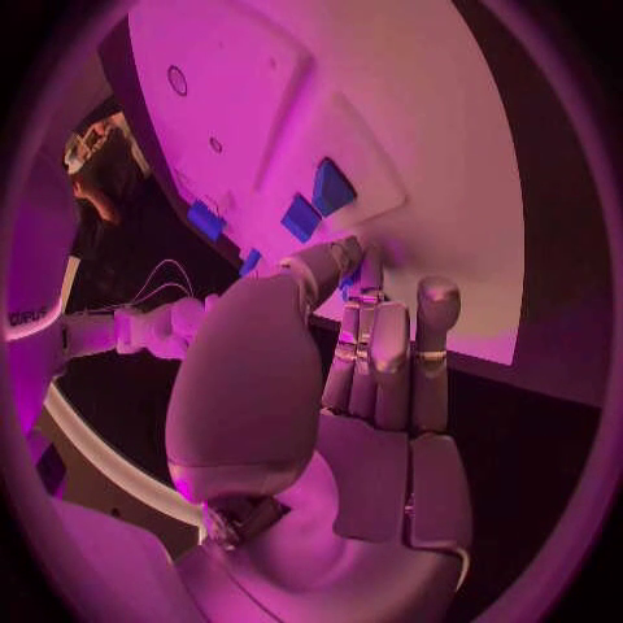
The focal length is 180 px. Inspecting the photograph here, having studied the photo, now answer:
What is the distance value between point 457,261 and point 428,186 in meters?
0.045

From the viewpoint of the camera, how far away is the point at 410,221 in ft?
0.283

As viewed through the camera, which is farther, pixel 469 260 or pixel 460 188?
pixel 469 260

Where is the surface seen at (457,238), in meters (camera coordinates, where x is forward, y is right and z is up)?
(0.074, 0.077, 0.032)

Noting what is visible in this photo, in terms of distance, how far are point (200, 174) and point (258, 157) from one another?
4.01 inches

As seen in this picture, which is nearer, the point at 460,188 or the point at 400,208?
the point at 460,188

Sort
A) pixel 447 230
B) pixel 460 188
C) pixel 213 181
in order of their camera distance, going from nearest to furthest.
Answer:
pixel 460 188
pixel 447 230
pixel 213 181

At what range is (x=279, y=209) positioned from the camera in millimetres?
142

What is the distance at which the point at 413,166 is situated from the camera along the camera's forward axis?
62mm

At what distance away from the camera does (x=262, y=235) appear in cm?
20.4

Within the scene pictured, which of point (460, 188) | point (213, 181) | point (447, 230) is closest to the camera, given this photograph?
point (460, 188)

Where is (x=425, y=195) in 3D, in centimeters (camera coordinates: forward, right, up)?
(6.9, 5.4, 4.6)

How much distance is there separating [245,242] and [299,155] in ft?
0.648

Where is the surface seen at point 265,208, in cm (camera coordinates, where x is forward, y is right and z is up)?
(15.3, -4.6, 7.9)

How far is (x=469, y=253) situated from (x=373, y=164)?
6.7 centimetres

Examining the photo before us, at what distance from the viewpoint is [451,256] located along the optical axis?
0.281 ft

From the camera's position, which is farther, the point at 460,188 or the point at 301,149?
the point at 301,149

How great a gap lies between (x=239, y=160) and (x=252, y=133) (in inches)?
1.34

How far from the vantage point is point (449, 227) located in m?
0.073

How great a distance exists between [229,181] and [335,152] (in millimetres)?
123

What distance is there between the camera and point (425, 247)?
9.4 centimetres

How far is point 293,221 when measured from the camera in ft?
0.348

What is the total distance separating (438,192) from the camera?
6.4cm
